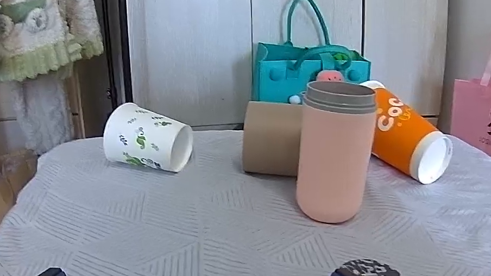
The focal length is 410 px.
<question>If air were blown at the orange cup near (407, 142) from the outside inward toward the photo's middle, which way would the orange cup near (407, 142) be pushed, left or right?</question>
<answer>left</answer>
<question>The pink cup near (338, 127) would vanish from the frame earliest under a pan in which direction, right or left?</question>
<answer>left</answer>
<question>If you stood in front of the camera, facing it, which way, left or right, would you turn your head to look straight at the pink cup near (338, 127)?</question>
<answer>left</answer>
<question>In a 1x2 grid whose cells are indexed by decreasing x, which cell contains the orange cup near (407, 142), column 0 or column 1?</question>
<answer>column 0</answer>
